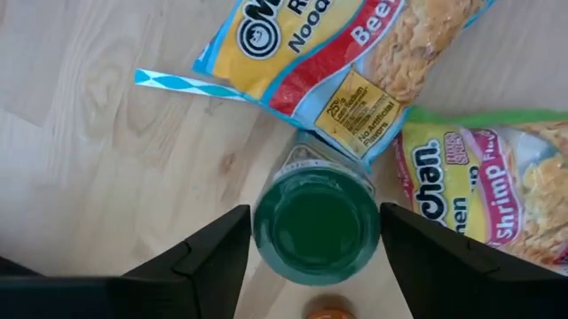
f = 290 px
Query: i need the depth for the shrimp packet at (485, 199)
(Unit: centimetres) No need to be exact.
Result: 15cm
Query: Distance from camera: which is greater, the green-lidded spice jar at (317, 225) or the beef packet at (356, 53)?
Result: the beef packet
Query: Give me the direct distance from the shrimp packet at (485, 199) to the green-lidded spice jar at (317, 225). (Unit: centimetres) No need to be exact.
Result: 11cm
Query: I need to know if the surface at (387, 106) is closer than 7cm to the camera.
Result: nope
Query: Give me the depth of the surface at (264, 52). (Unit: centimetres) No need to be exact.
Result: 15cm
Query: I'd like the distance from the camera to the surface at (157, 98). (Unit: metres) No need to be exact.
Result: 0.19m
